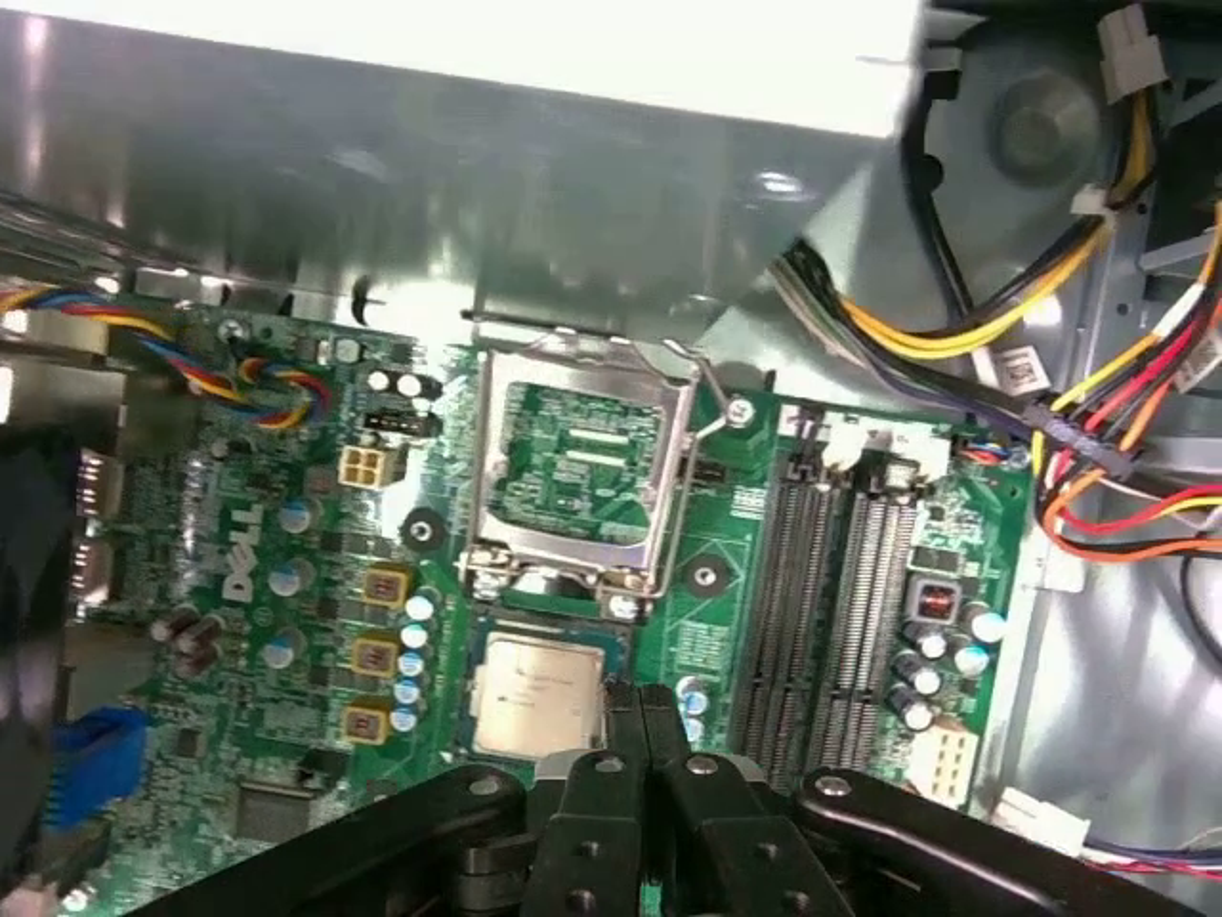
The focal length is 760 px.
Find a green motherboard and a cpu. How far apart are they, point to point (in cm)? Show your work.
Green motherboard: at (289, 572), depth ≈ 19.7 cm
Cpu: at (533, 692), depth ≈ 19.4 cm
Difference across the image ≈ 7.1 cm
Depth difference = 19.7 - 19.4 = 0.3 cm
Total distance = √(difference across the image² + depth difference²) = √(7.1² + 0.3²) = 7.1 cm
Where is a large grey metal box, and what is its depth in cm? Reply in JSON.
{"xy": [382, 172], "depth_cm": 8.2}
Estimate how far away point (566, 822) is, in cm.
9.2
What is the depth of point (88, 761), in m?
0.18
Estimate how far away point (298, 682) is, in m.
0.20
